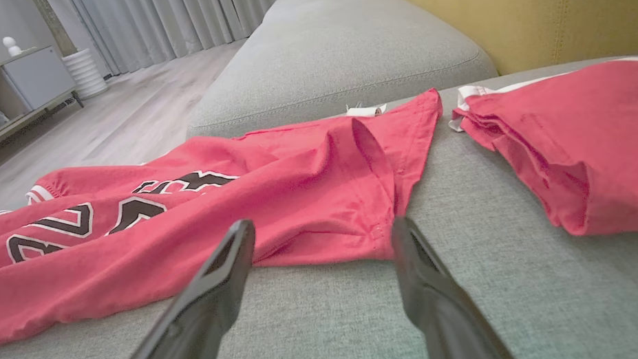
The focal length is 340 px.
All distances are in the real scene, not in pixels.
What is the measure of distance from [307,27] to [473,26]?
398 millimetres

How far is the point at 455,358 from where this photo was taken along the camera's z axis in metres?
0.067

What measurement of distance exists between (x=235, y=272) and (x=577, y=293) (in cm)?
14.4

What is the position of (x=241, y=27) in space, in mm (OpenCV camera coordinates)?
(-767, -1504, 3464)

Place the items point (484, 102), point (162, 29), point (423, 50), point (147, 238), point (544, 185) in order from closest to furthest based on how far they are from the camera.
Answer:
1. point (544, 185)
2. point (147, 238)
3. point (484, 102)
4. point (423, 50)
5. point (162, 29)

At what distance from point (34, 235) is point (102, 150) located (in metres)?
1.734

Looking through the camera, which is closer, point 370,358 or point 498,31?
point 370,358

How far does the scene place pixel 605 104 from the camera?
193 millimetres

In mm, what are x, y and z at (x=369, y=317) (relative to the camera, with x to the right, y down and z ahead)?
(23, 64, 153)

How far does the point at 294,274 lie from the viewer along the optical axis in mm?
183

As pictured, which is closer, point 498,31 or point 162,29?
point 498,31

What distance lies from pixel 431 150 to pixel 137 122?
6.777 feet

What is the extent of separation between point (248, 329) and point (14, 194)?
6.272 ft

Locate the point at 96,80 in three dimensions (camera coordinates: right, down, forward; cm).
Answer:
(-192.4, -85.1, 294.7)

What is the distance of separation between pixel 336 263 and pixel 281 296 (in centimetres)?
3.4

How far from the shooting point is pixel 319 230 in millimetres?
191

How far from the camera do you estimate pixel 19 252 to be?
0.227 meters

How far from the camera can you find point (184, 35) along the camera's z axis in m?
3.471

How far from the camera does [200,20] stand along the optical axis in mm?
3415

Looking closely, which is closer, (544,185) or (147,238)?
(544,185)

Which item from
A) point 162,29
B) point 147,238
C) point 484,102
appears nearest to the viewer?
point 147,238

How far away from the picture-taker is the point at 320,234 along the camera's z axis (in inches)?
7.52

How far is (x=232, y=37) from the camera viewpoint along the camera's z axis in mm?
3509
